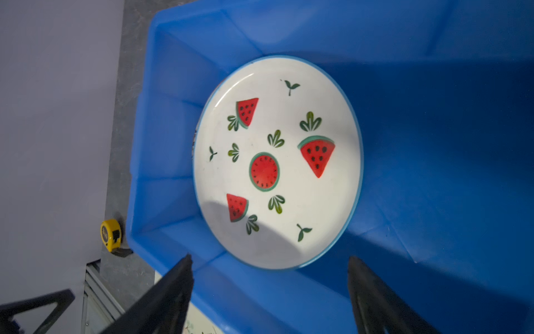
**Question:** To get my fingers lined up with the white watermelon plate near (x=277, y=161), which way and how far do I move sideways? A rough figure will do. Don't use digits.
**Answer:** Right one centimetre.

